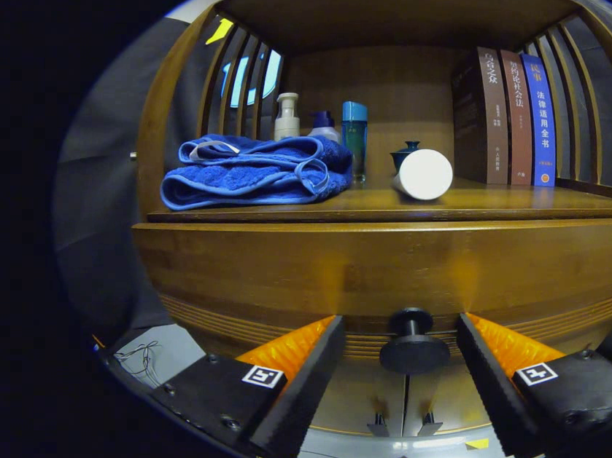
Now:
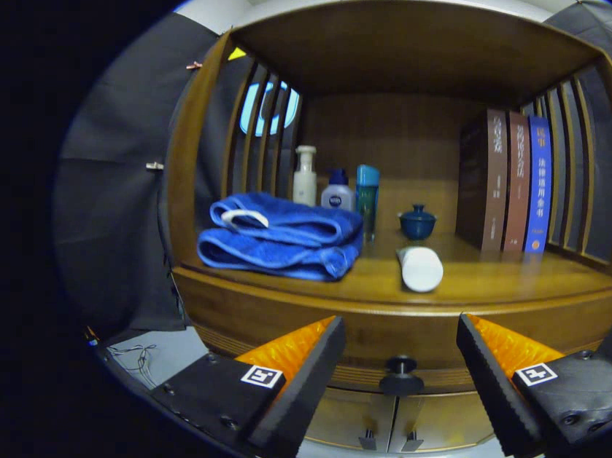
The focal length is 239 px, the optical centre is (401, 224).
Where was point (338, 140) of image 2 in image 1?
[322, 92]
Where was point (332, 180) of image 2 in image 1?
[316, 124]
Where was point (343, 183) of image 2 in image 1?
[328, 125]
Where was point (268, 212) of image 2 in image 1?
[241, 147]
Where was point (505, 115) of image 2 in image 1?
[496, 52]
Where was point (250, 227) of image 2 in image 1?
[219, 158]
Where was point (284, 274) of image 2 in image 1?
[255, 202]
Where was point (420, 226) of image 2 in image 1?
hidden
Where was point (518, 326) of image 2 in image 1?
[555, 244]
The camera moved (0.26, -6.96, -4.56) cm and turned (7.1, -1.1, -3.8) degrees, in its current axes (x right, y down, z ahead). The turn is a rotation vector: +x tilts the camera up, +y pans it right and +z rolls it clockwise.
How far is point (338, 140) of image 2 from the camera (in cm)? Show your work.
Same point in image 1: (322, 92)
Lens distortion: too large to triangulate
Depth ≈ 53.7 cm
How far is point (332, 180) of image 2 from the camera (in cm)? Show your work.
Same point in image 1: (316, 124)
Lens distortion: too large to triangulate
Depth ≈ 45.2 cm
